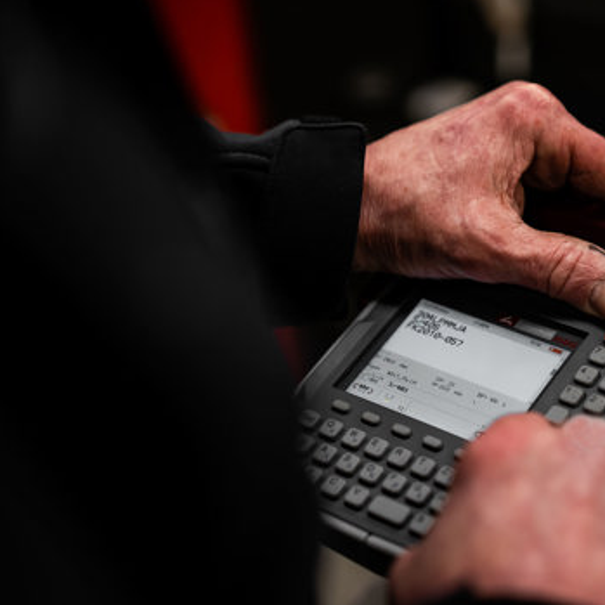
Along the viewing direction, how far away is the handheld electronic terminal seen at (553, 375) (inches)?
22.6
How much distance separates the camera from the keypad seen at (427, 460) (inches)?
21.7
